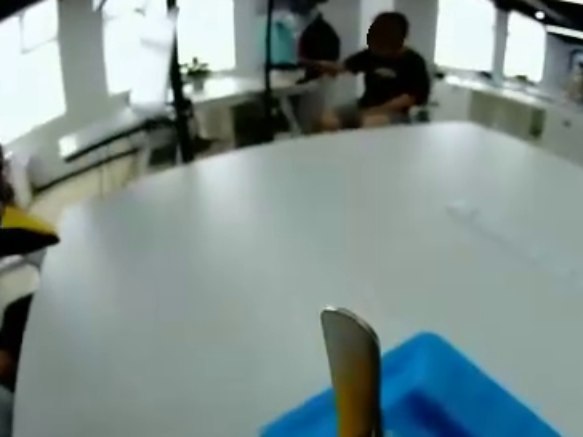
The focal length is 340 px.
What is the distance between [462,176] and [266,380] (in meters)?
0.50

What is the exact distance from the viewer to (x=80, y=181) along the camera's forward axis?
3.30m

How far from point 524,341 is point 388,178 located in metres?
0.37

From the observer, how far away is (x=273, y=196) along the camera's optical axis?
518 millimetres

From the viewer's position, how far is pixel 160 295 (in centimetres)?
33.1

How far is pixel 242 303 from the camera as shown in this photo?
0.31 m

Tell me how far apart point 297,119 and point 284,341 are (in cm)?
214.0

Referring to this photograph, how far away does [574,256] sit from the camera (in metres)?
0.33

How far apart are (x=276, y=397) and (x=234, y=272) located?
160 mm

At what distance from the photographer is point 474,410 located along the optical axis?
6.12 inches

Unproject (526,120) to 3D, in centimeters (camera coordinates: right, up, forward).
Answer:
(207.5, 101.5, 251.7)

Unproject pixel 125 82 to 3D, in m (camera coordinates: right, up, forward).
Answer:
(-1.923, 1.588, 3.328)

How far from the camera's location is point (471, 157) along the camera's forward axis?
0.66m

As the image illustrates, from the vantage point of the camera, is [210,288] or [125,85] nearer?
[210,288]

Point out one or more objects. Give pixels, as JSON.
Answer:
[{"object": "tweezers", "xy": [356, 378]}]

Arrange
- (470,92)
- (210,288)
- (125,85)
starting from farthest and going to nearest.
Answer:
(125,85), (470,92), (210,288)

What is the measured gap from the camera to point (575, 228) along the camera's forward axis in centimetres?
38.8

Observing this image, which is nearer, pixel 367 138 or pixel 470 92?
pixel 367 138
